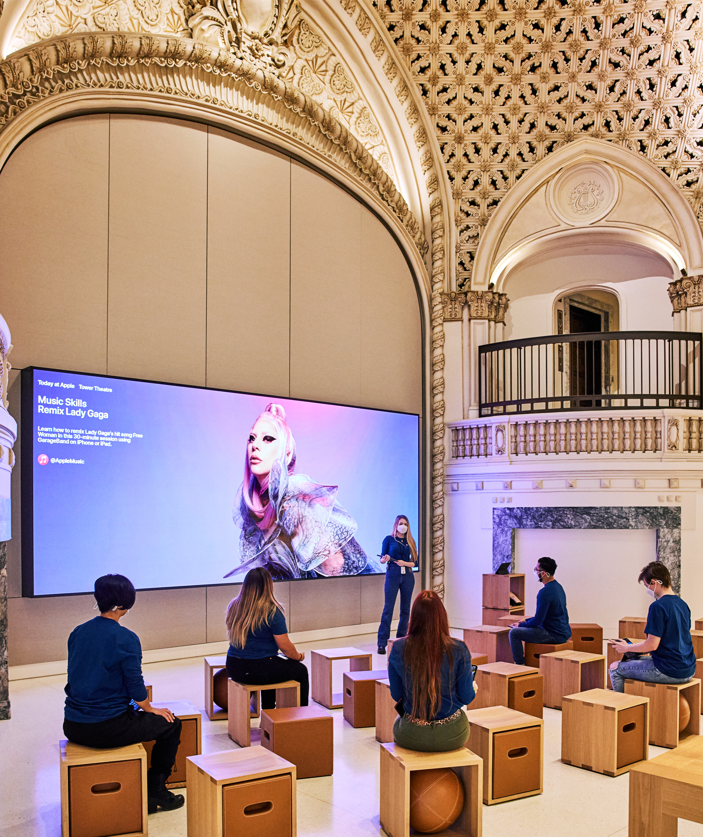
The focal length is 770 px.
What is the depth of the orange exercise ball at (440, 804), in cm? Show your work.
Opposite edges: (436, 768), (436, 832)
Actual size ≈ 29.6 cm
Size in the image = 832 − 768 = 64 px
Distance from the camera = focal length × actual size ÷ size in the image = 770 × 29.6 ÷ 64 = 356.1 cm
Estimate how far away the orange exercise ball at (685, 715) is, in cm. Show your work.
Opposite edges: (679, 692), (679, 732)
Actual size ≈ 26.7 cm
Size in the image = 732 − 692 = 40 px
Distance from the camera = focal length × actual size ÷ size in the image = 770 × 26.7 ÷ 40 = 514.0 cm
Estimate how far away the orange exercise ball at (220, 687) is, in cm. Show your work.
Opposite edges: (223, 667), (223, 710)
Actual size ≈ 31.6 cm
Size in the image = 710 − 667 = 43 px
Distance from the camera = focal length × actual size ÷ size in the image = 770 × 31.6 ÷ 43 = 565.9 cm
